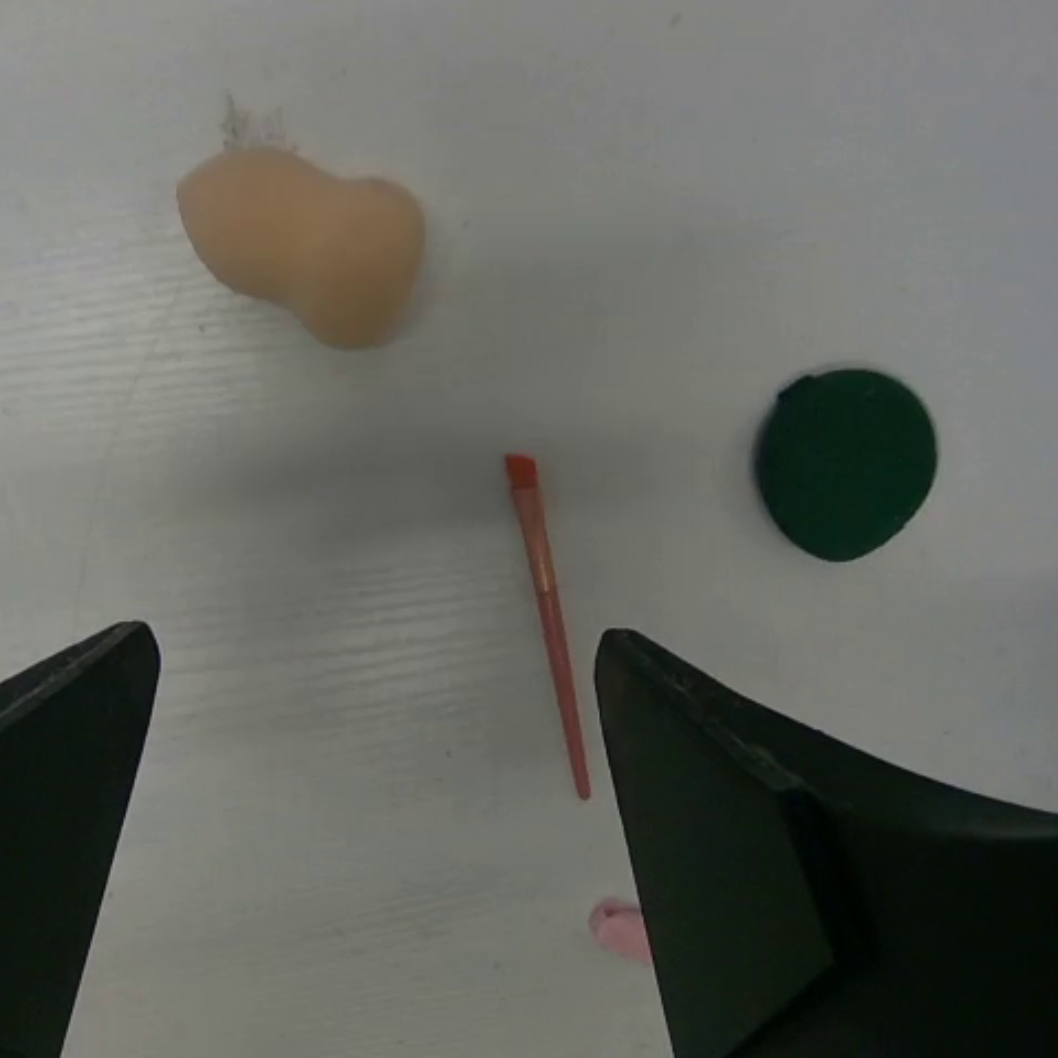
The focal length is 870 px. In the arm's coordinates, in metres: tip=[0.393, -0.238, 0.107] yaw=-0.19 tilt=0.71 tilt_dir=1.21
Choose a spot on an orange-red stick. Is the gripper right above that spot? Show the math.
Orange-red stick: pixel (521, 468)
Spot straight below the gripper: (343, 547)
Gap right in the picture ~ 0.047 m
Gap up in the picture ~ 0.020 m
Picture right, in the arm's axes = (cos(yaw), sin(yaw)) = (cos(-0.19), sin(-0.19)) = (0.982, -0.189)
Picture up, in the arm's axes = (-sin(yaw), cos(yaw)) = (0.189, 0.982)
Move = gap right * picture right + gap up * picture up = 0.047 * (0.982, -0.189) + 0.020 * (0.189, 0.982) = (0.050, 0.011) m
Goal = tip + move = (0.393, -0.238) + (0.050, 0.011) = (0.443, -0.227) m
Distance to move = sqrt(0.050**2 + 0.011**2) = 0.051 m
Lined up (within 0.02 m)? 0.051 >= 0.02, so no
